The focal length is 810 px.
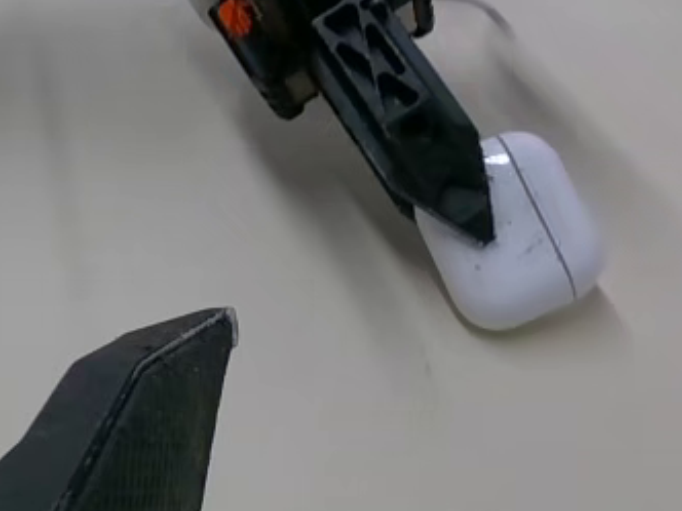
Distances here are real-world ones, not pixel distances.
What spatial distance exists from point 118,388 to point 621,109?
10.52 inches

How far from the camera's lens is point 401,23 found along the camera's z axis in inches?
9.36

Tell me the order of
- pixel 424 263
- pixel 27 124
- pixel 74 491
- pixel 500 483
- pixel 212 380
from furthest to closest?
pixel 27 124
pixel 424 263
pixel 500 483
pixel 212 380
pixel 74 491

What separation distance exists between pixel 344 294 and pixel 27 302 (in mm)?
97

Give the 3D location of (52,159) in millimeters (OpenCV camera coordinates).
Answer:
(-102, -34, 301)

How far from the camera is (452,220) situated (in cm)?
22.7

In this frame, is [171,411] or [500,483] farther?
[500,483]

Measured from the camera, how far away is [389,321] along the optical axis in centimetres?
23.9

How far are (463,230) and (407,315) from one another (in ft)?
0.104

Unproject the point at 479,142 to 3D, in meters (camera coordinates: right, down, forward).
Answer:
(0.042, -0.034, 0.237)

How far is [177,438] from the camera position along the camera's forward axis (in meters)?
0.086

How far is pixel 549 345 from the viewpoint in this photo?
0.227m

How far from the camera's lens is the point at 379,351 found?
23.2 centimetres

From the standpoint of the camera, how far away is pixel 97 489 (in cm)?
6.8

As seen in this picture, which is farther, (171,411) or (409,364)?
(409,364)

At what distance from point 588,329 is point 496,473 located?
2.14 inches

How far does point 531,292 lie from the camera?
0.223m

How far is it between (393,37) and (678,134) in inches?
4.98

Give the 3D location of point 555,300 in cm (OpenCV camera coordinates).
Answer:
(6.2, 1.3, 22.5)

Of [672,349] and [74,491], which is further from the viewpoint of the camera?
[672,349]

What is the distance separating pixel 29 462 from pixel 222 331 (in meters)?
0.035

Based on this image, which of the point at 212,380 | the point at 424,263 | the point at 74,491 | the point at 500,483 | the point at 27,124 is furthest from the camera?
the point at 27,124

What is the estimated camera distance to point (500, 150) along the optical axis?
239 mm
